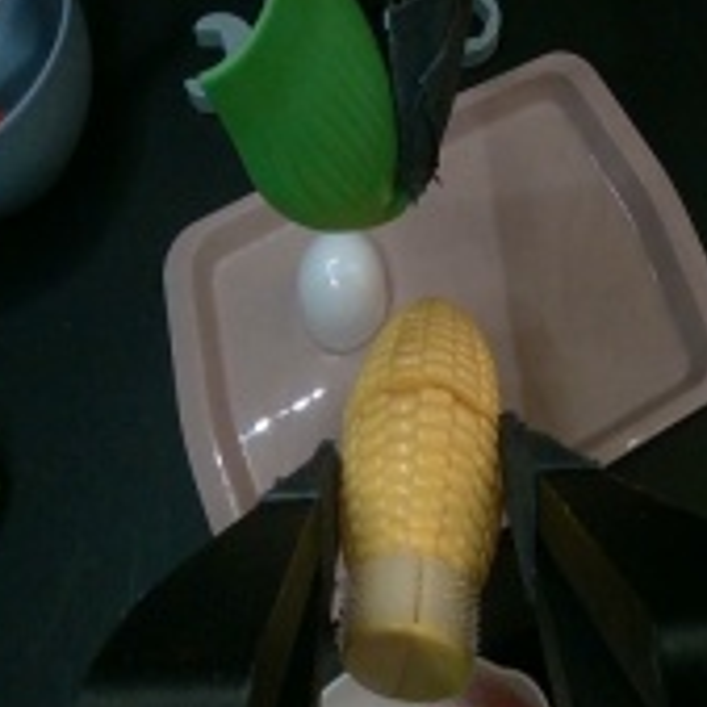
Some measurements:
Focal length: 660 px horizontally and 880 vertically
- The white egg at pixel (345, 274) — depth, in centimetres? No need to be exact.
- 25 centimetres.
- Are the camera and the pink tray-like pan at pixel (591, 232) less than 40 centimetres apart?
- Yep.
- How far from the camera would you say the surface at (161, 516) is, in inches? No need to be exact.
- 10 inches.
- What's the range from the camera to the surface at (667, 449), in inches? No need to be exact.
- 9 inches.
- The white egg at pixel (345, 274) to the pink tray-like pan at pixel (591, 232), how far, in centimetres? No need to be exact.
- 11 centimetres.
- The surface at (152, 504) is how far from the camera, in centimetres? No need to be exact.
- 25 centimetres.
